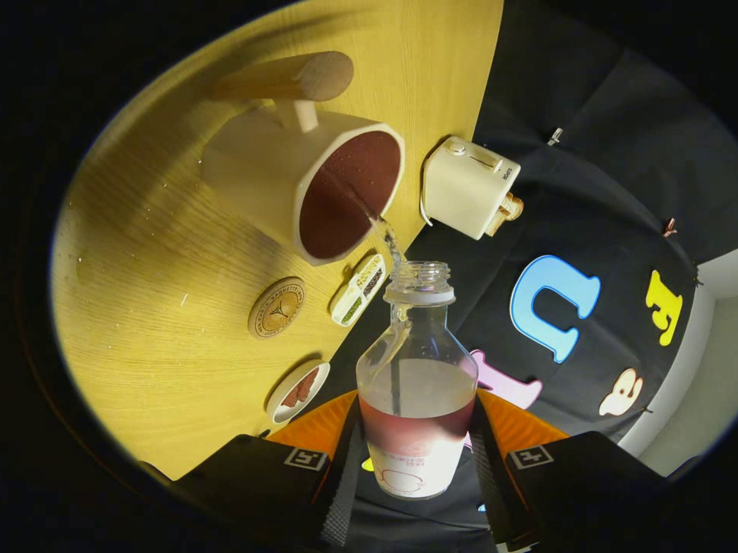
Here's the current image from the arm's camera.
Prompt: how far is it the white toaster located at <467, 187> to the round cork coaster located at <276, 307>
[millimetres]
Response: 370 millimetres

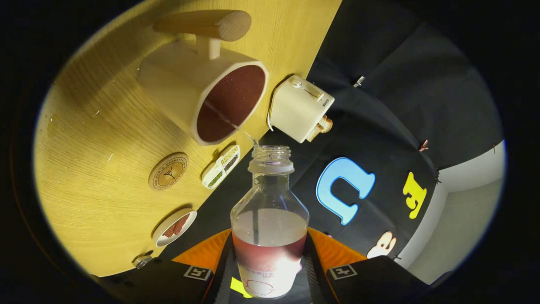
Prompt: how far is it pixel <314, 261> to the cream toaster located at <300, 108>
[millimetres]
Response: 426 millimetres

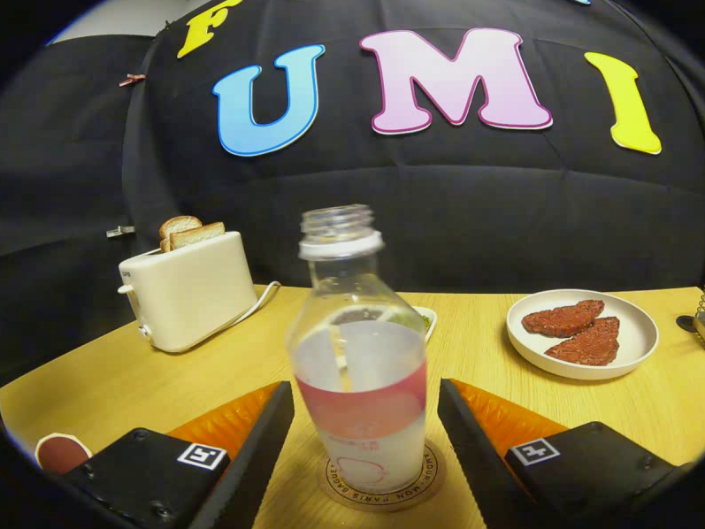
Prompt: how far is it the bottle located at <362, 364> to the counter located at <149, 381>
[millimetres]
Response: 362 millimetres

